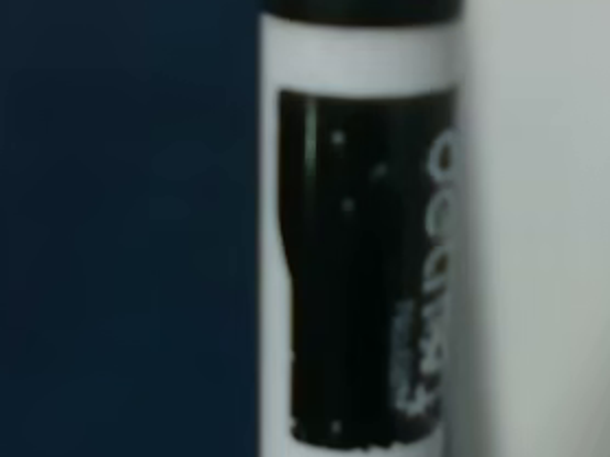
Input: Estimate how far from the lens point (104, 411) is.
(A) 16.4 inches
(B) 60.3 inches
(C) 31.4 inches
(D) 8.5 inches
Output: D
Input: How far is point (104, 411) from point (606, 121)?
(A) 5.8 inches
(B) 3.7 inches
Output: B
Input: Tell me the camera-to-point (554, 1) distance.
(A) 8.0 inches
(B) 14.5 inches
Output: A
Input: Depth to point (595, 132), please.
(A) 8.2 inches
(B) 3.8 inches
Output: A
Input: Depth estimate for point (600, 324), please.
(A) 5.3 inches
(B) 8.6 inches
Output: B
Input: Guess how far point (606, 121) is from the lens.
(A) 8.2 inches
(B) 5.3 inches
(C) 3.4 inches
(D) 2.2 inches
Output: A
